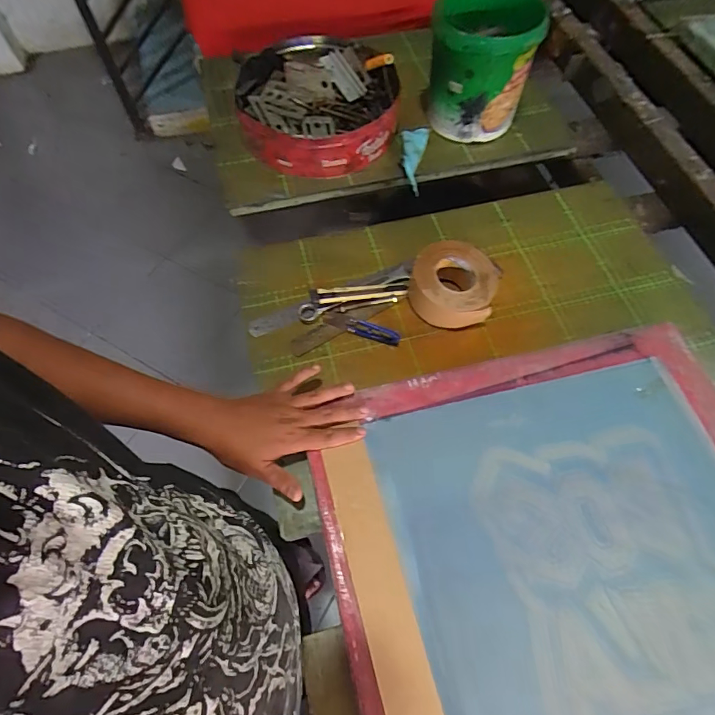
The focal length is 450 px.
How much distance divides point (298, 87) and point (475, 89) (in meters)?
0.271

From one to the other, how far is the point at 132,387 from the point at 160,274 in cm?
156.0

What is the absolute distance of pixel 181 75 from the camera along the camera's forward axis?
7.363ft

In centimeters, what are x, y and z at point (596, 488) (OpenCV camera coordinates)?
(24.8, 13.6, 47.2)

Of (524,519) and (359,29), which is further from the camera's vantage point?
(359,29)

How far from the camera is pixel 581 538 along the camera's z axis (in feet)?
1.477

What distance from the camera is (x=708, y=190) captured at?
0.651m

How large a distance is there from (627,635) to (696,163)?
2.141ft

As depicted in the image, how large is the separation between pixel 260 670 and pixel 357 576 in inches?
5.97

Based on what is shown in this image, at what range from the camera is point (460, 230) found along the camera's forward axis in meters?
0.666

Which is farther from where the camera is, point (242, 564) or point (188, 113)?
point (188, 113)

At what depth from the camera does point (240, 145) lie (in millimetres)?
711

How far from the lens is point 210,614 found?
0.273 metres

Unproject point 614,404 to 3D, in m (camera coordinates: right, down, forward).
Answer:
(0.292, 0.054, 0.515)

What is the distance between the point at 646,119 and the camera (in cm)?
72.1

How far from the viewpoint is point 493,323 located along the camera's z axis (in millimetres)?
603

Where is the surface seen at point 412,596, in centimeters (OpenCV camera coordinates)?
(5.2, 22.9, 43.5)

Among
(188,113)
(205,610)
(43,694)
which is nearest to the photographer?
(43,694)

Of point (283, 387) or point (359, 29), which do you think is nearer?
point (283, 387)

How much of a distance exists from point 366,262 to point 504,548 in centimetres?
40.2

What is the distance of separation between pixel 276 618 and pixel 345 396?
0.236 metres

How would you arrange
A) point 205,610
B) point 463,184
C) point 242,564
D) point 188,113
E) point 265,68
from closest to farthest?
point 205,610
point 242,564
point 265,68
point 463,184
point 188,113

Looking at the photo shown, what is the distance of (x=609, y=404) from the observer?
51.5cm
